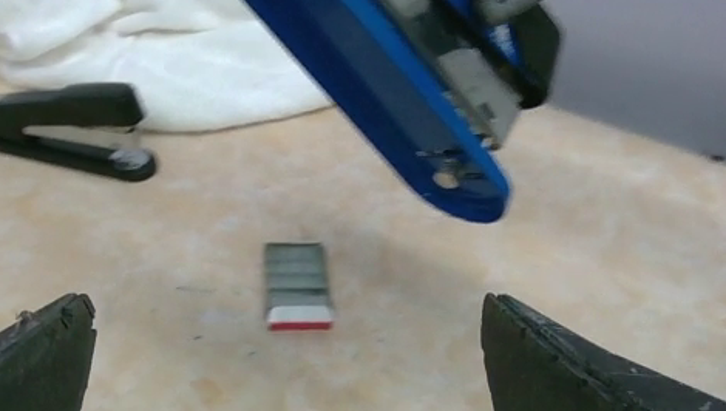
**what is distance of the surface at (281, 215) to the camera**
Approximately 482 mm.

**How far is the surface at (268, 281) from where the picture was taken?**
417 mm or so.

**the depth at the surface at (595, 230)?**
It's roughly 509 mm from the lens.

